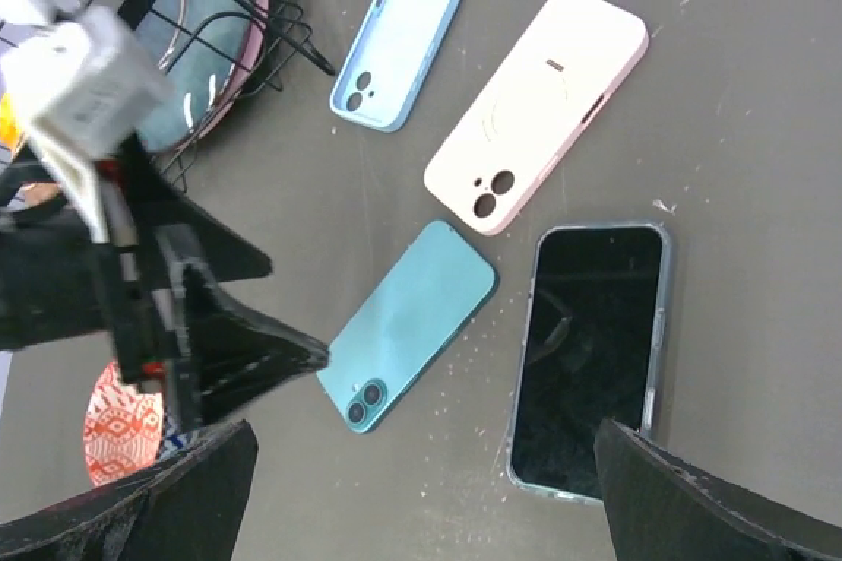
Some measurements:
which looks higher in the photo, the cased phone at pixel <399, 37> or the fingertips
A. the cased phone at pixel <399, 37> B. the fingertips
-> A
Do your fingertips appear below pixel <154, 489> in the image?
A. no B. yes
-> A
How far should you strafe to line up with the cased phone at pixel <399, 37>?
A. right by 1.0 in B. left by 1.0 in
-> B
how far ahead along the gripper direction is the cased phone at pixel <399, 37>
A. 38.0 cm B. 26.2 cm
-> A
